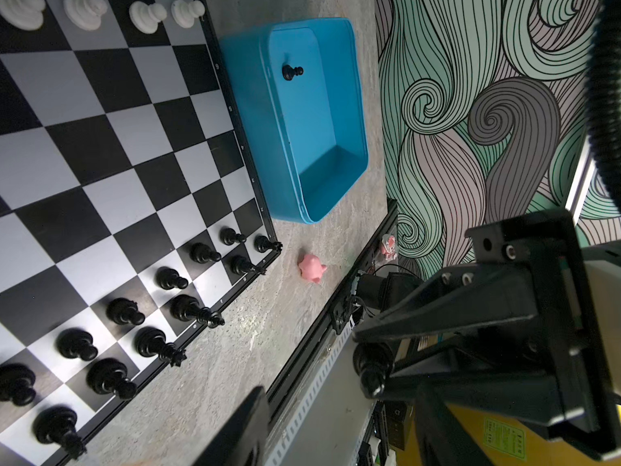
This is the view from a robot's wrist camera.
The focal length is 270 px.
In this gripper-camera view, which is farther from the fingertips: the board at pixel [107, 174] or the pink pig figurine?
The pink pig figurine
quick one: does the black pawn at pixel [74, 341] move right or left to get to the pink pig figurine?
Right
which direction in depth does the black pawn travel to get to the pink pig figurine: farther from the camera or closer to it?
Farther
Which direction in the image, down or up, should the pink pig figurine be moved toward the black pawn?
Down
